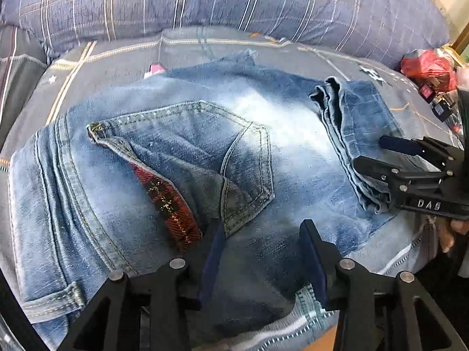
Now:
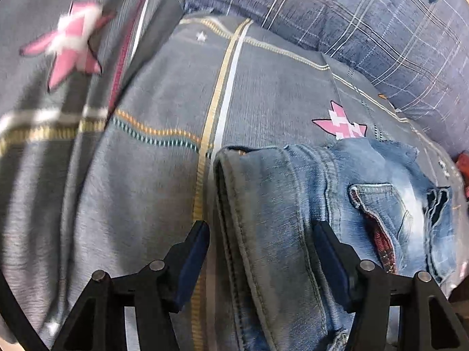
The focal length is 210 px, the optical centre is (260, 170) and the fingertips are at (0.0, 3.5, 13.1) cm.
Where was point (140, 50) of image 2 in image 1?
[6, 115]
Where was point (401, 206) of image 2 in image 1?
[228, 120]
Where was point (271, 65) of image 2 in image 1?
[102, 67]
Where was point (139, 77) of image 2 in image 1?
[10, 132]
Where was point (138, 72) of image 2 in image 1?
[9, 130]
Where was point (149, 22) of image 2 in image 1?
[8, 92]
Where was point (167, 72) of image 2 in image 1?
[25, 120]
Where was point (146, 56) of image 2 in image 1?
[13, 117]
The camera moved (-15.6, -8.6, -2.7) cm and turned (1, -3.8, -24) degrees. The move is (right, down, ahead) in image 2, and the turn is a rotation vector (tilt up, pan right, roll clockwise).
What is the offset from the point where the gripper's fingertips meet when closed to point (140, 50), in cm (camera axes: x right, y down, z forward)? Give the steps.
In image 1: (6, 115)
Lens distortion: too large to triangulate
Estimated depth ≈ 15.3 cm
Right of the camera ≈ -11.6 cm
Down from the camera ≈ -11.7 cm
Offset = (right, down, depth) - fingertips = (-11.6, -11.7, 15.3) - (0.0, 3.5, 13.1) = (-11.6, -15.2, 2.2) cm
Would closing now pinch that exact spot? no
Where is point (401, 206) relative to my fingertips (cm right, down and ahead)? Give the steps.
In image 1: (228, 120)
Lens distortion: too large to triangulate
Estimated depth ≈ 19.3 cm
Right of the camera ≈ 15.6 cm
Down from the camera ≈ 4.0 cm
Offset = (right, down, depth) - fingertips = (15.6, 4.0, 19.3) - (0.0, 3.5, 13.1) = (15.6, 0.5, 6.2) cm
Would closing now pinch that exact spot? no
